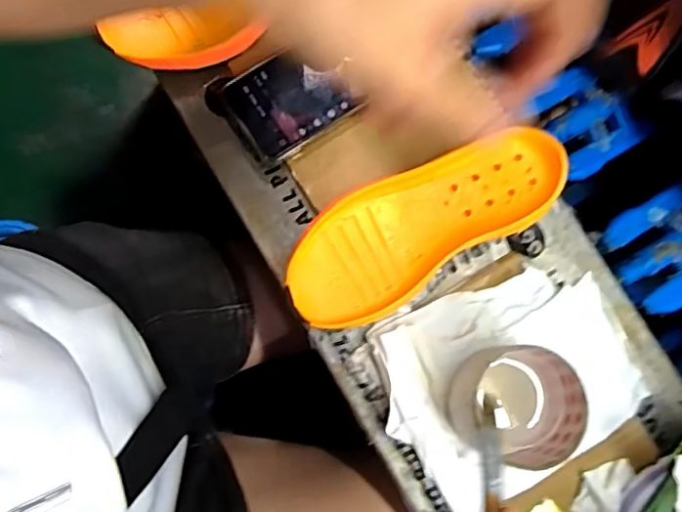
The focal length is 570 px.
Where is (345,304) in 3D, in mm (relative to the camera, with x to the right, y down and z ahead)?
(3, 36, 430)

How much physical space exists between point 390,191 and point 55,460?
0.285 m

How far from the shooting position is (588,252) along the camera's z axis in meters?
0.473

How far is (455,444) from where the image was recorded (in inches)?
16.89

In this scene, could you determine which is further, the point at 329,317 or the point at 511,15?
the point at 329,317

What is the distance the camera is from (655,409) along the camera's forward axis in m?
0.454

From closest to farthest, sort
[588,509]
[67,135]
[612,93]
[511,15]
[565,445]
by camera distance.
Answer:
[511,15], [565,445], [588,509], [612,93], [67,135]

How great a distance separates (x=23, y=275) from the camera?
0.442 meters

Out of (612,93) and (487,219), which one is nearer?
(487,219)

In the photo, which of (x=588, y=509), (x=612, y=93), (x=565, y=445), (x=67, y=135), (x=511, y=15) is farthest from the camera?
(x=67, y=135)

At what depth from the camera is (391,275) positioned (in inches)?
17.28

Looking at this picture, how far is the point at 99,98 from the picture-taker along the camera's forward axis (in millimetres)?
1201

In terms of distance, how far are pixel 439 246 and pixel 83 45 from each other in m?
0.998

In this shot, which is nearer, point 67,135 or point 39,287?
point 39,287

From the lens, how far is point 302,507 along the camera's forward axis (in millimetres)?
497

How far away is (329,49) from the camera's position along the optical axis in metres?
0.231

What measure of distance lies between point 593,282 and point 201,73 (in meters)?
0.365

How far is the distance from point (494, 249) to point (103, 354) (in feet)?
1.042

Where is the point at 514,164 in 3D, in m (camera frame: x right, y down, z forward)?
(0.136, -0.072, 0.448)

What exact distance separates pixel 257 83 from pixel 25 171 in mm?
942

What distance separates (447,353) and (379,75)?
0.847 ft

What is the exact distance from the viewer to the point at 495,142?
442 millimetres

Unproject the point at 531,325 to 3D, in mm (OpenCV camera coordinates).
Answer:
(148, 55, 446)
